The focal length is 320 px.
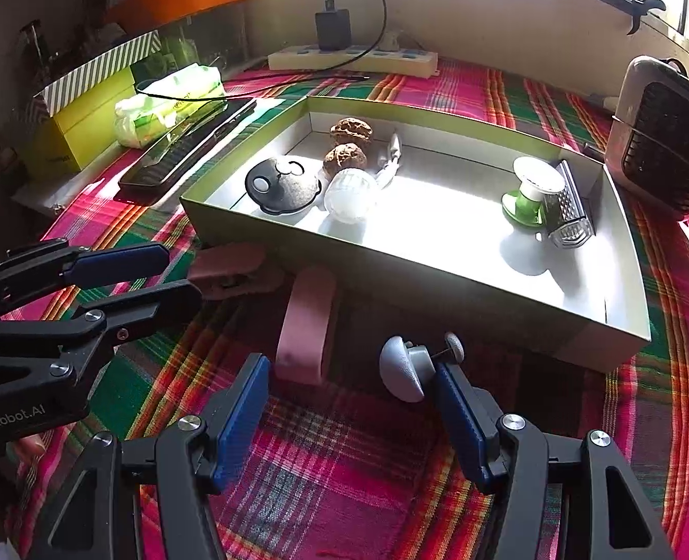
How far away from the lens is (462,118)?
0.630 feet

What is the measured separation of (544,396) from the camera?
0.373ft

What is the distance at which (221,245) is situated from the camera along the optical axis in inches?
5.92

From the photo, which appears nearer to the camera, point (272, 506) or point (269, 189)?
point (272, 506)

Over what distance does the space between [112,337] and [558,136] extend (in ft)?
1.276

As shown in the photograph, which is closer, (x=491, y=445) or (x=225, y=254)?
(x=491, y=445)

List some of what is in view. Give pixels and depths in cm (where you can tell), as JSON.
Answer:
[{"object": "grey mushroom-shaped knob", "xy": [401, 367], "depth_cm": 10.4}, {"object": "small heater", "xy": [669, 139]}, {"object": "green-and-white spool", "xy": [530, 191], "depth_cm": 16.0}, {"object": "yellow-green box", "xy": [86, 113]}]

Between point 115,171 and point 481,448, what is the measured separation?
1.271ft

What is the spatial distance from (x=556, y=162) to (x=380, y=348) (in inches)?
7.21

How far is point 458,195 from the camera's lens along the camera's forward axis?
7.49 inches

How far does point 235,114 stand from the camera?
0.904 ft

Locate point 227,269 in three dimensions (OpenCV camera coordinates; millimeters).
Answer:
(-54, -5, 139)

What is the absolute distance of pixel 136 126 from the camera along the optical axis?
26.2 cm

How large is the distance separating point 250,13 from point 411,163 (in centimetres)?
53.4

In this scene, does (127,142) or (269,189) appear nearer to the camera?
(269,189)

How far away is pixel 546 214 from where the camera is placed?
16.4cm

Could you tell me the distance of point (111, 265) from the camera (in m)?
0.128

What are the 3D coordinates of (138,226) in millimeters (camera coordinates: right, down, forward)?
(-159, -41, 204)
